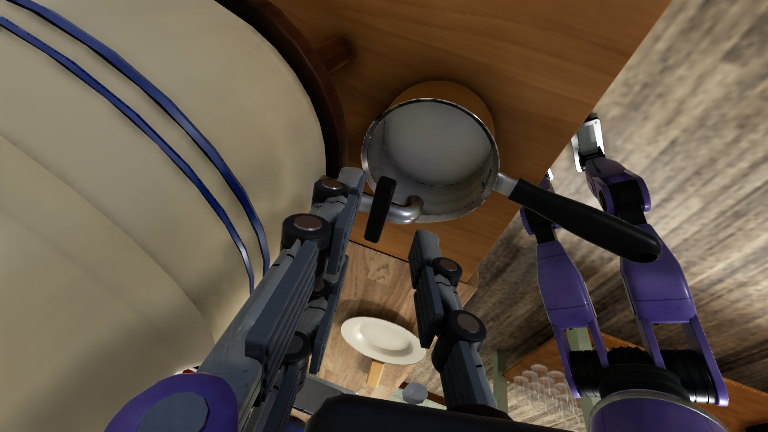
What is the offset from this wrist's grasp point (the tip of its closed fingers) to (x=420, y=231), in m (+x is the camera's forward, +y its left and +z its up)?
(0.012, -0.021, 0.012)

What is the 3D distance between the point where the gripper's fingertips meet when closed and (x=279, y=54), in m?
0.16

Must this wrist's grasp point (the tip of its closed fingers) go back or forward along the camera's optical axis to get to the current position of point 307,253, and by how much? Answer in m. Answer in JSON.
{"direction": "back", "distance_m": 0.075}

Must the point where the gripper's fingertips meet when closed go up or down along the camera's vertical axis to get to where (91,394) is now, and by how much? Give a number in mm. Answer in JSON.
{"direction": "down", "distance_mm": 43}

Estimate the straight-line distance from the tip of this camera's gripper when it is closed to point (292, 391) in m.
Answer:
0.07

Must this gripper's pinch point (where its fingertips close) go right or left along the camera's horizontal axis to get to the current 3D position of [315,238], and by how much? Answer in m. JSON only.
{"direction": "left", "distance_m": 0.019}

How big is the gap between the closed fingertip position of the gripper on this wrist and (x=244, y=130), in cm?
10.0

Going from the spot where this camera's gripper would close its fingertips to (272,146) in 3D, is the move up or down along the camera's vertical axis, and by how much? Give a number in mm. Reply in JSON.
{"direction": "up", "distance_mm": 62}

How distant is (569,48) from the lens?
25.9cm

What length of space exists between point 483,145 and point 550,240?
61.6cm

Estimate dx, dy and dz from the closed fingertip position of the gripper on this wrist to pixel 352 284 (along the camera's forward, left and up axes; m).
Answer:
(0.435, 0.062, -0.117)

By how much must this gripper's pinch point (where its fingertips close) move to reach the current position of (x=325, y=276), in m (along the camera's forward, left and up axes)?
(0.002, 0.030, -0.011)

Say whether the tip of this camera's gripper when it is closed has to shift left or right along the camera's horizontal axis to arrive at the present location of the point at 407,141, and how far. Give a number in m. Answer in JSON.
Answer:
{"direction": "right", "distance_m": 0.029}

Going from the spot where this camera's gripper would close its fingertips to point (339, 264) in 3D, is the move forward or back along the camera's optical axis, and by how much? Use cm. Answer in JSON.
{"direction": "back", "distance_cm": 5.0}

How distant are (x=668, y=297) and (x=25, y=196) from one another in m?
0.93

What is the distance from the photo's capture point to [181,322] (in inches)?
5.11

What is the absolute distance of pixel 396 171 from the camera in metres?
0.38

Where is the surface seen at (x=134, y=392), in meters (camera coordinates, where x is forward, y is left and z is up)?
(0.123, 0.105, -0.075)

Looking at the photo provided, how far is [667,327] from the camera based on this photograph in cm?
163.6

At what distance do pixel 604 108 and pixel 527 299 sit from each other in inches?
46.20
